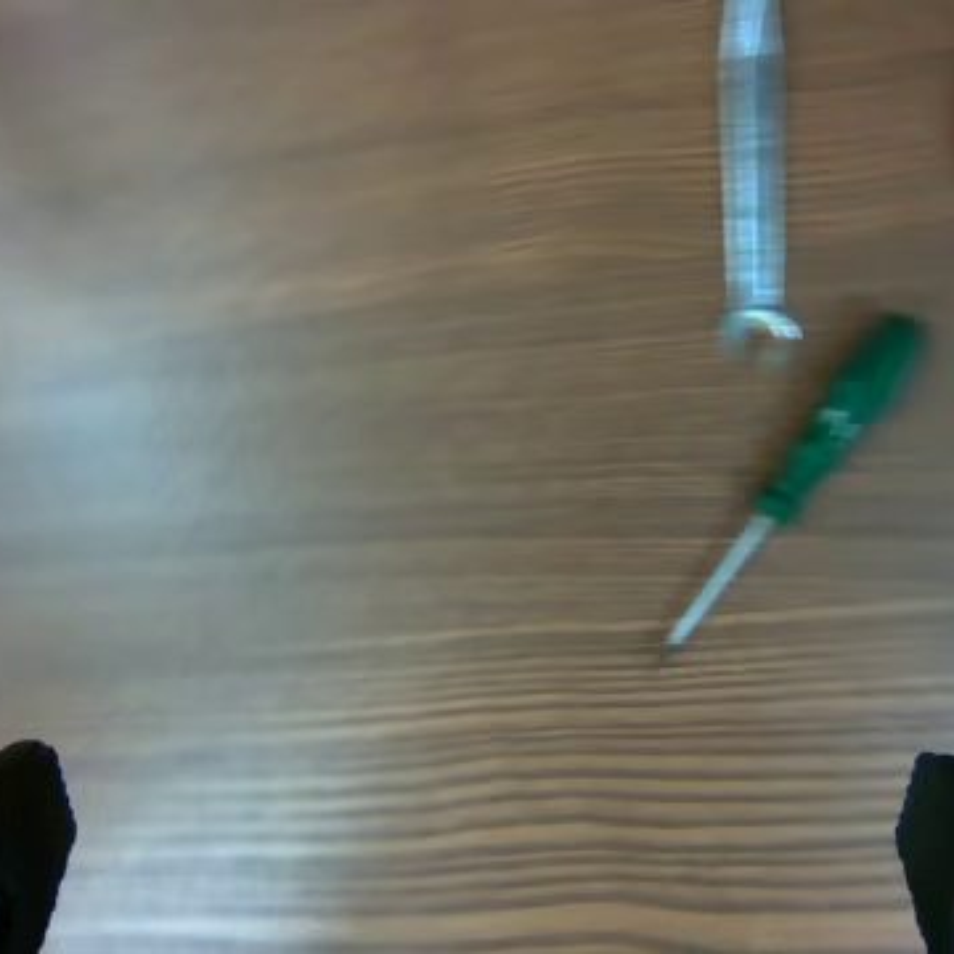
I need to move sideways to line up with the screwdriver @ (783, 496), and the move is nine centimetres to the right.
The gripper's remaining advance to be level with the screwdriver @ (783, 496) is seventeen centimetres.
